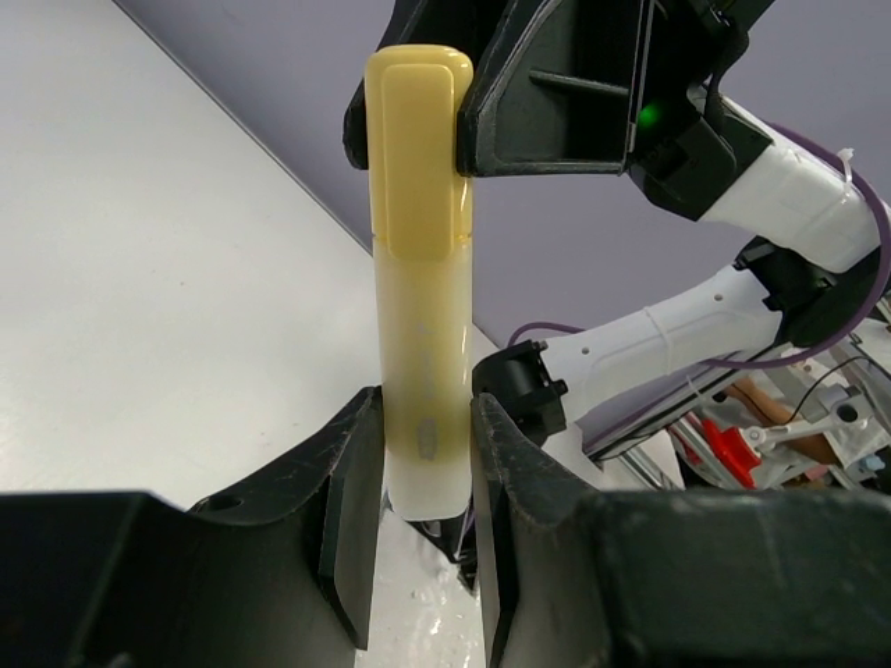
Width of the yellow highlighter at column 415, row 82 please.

2.2 centimetres.

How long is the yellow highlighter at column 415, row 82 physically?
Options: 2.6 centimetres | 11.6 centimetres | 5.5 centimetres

11.6 centimetres

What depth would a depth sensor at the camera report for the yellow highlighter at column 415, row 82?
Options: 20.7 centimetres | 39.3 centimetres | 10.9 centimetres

10.9 centimetres

